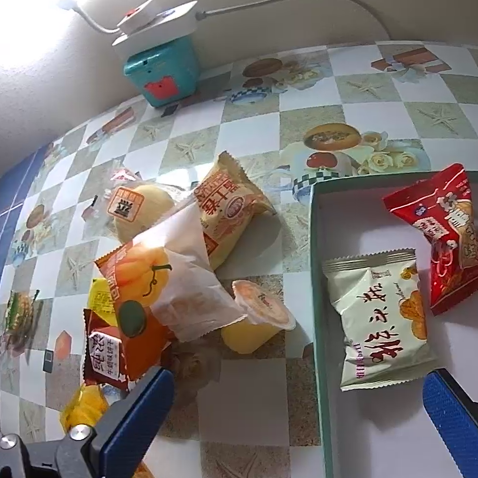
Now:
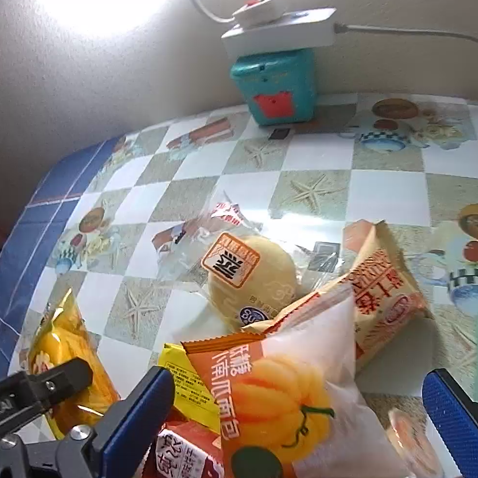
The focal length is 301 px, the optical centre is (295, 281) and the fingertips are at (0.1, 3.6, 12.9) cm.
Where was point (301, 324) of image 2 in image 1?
[158, 224]
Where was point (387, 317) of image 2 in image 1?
[228, 214]
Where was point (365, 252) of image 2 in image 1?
[208, 174]
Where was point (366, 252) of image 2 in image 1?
[209, 174]
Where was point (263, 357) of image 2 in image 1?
[132, 246]
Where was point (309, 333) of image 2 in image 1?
[162, 227]
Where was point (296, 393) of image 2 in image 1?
[148, 260]
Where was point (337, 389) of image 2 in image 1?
[176, 254]
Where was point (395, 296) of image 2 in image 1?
[231, 198]
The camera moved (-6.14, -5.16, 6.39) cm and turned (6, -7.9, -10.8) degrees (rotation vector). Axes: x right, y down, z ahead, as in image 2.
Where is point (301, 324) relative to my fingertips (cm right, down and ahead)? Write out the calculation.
Match in image 1: (158, 224)
Lens distortion: too large to triangulate
Depth ≈ 13.1 cm
Right of the camera = (x - centre x) * depth / focal length = (301 - 295) * 13.1 / 301 = 0.3 cm
Down from the camera = (y - centre y) * depth / focal length = (324 - 281) * 13.1 / 301 = 1.9 cm
From the fingertips = (right, down, depth) - fingertips = (0.3, 1.9, 13.1) - (0.1, 3.6, 12.9) = (0.2, -1.7, 0.2) cm
Would closing now pinch that exact spot? maybe
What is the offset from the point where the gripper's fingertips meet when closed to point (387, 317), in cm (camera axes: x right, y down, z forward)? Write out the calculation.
Match in image 1: (228, 214)
Lens distortion: small
Without the rotation = (228, 214) rotated by (-6, 7.9, 10.8) degrees = (281, 240)
Disparity in x = 281 - 387 = -106 px
Pixels from centre = 281 - 295 = -14 px
Depth = (focal length * move right - pixels from centre * move ahead) / disparity = (301 * (-6.14) - (-14) * 6.39) / (-106) = (-1848.14 - (-89.46)) / (-106) = -1758.68 / (-106) = 16.6 cm
Right of the camera ≈ 5.3 cm
Down from the camera ≈ 2.1 cm
From the fingertips = (right, down, depth) - fingertips = (5.3, 2.1, 16.6) - (0.1, 3.6, 12.9) = (5.2, -1.5, 3.7) cm
Would closing now pinch that exact spot? no
